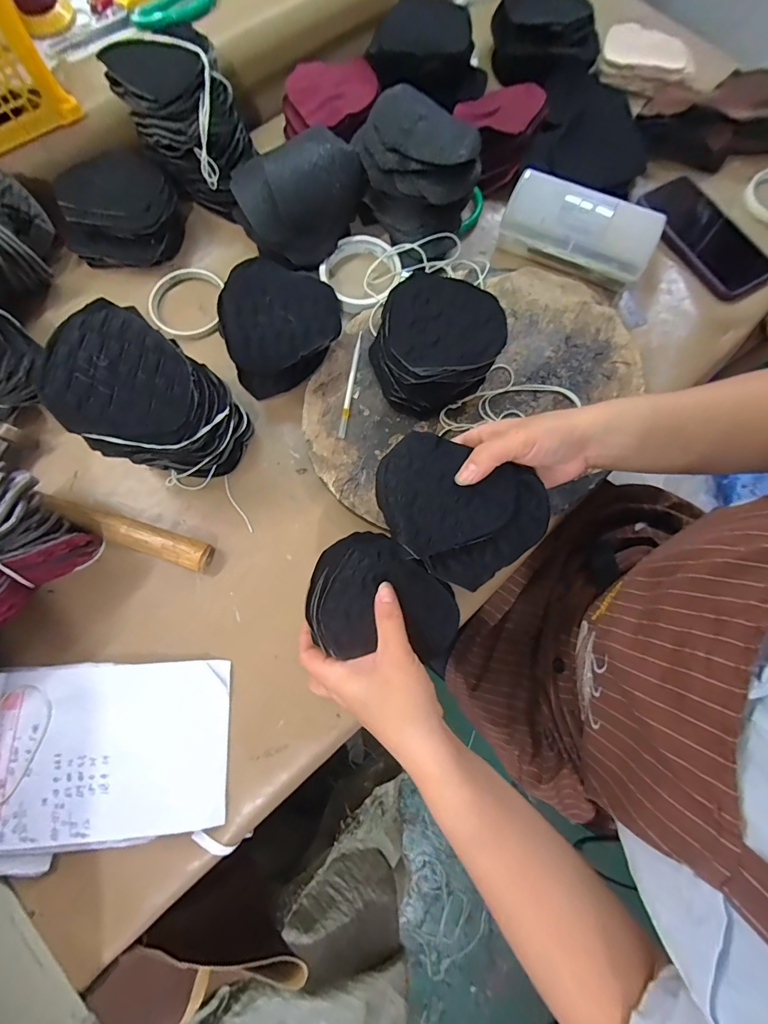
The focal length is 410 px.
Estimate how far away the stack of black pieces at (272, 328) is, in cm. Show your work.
Edge pixels: (259, 256), (259, 400)
True span parallel to the image plane ≈ 14.3 cm
Span in pixels = 400 − 256 = 144 px
Distance = focal length × true span ÷ span in pixels = 410 × 14.3 ÷ 144 = 40.7 cm
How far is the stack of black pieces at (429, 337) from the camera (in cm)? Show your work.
Edge pixels: (424, 271), (424, 419)
True span parallel to the image plane ≈ 14.5 cm
Span in pixels = 419 − 271 = 148 px
Distance = focal length × true span ÷ span in pixels = 410 × 14.5 ÷ 148 = 40.2 cm
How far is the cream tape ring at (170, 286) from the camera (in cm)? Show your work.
Edge pixels: (150, 291), (220, 291)
True span parallel to the image plane ≈ 7.7 cm
Span in pixels = 220 − 150 = 70 px
Distance = focal length × true span ÷ span in pixels = 410 × 7.7 ÷ 70 = 45.1 cm
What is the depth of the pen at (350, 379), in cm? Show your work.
Edge pixels: (361, 331), (341, 439)
True span parallel to the image plane ≈ 11.4 cm
Span in pixels = √((361 − 341)² + (439 − 331)²) = 110 px
Distance = focal length × true span ÷ span in pixels = 410 × 11.4 ÷ 110 = 42.5 cm
